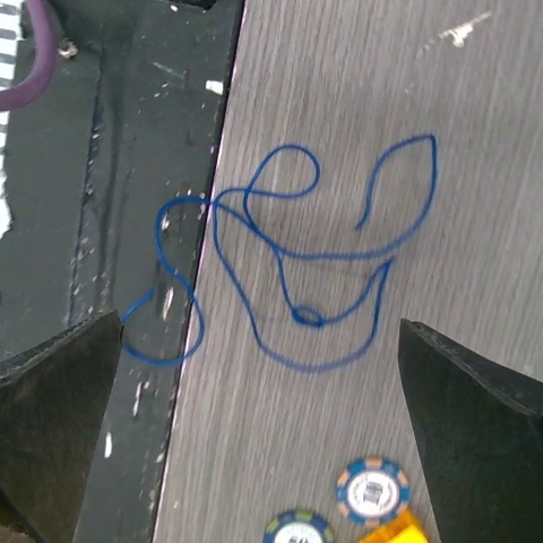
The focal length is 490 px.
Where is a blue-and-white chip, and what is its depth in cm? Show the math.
Location: (371, 483)
Endpoints: (347, 516), (397, 466)
Span in pixels = sqrt((397 - 347)^2 + (516 - 466)^2) = 71 px
True span: about 4.0 cm
Depth = focal length * true span / span in pixels = 490 * 4.0 / 71 = 27.6 cm
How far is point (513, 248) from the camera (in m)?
0.237
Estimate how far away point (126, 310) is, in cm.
25.3
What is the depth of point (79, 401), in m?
0.120
